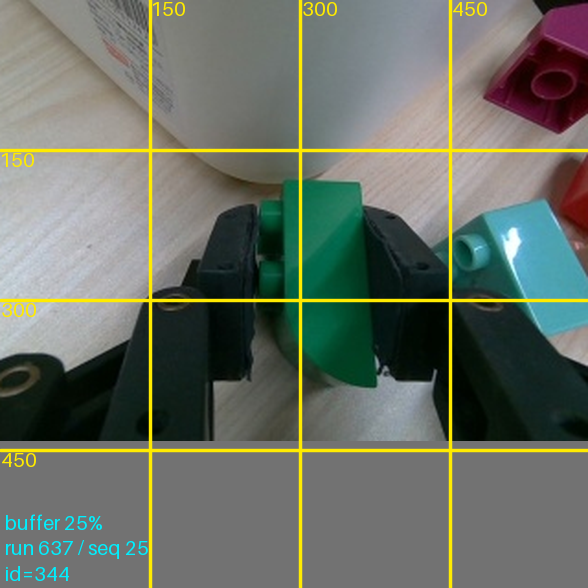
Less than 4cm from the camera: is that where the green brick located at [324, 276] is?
no

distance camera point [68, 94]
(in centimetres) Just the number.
13.5

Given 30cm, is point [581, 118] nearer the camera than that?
yes

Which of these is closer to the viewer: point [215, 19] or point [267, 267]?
point [215, 19]

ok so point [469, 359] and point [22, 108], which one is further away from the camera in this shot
point [22, 108]

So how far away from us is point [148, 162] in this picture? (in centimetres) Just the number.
13.0

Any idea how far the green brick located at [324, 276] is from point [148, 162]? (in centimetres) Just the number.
7.6

